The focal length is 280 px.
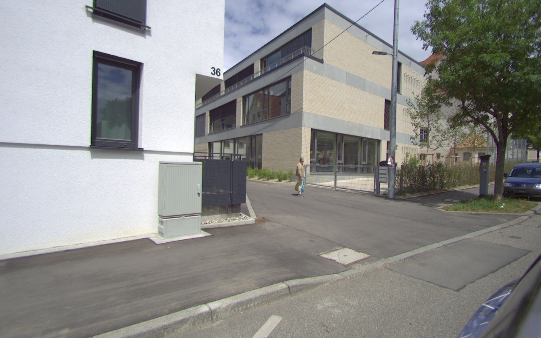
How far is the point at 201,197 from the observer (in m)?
6.04

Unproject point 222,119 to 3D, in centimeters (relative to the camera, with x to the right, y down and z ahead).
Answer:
(-475, -472, 2974)

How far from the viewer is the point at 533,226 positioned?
23.5 ft

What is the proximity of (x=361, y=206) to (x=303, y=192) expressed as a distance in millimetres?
3886

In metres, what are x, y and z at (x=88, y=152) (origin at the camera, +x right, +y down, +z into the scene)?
(-3.01, -0.21, 4.73)

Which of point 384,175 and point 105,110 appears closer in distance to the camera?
point 105,110

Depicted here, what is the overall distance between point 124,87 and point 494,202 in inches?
483

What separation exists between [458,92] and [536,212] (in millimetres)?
4487

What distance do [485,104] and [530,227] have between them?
5241 millimetres

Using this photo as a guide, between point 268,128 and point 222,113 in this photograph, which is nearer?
point 268,128

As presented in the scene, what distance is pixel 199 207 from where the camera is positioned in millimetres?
5990

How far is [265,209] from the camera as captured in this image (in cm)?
882

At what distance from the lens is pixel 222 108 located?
96.8 feet

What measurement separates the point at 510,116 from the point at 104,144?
1425cm

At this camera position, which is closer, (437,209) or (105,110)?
(105,110)

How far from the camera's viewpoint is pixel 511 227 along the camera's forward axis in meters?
7.05

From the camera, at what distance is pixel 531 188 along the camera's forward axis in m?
13.2

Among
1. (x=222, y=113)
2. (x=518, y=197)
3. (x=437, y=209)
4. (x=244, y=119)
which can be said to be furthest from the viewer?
(x=222, y=113)

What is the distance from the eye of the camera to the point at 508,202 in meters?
10.3

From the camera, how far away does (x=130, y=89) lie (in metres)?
5.39

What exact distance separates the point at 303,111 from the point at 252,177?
19.8 ft

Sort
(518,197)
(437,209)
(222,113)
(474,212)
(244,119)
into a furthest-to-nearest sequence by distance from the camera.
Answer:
(222,113), (244,119), (518,197), (437,209), (474,212)

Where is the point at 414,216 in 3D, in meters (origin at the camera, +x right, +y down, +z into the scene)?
(4.35, 1.43, 8.22)
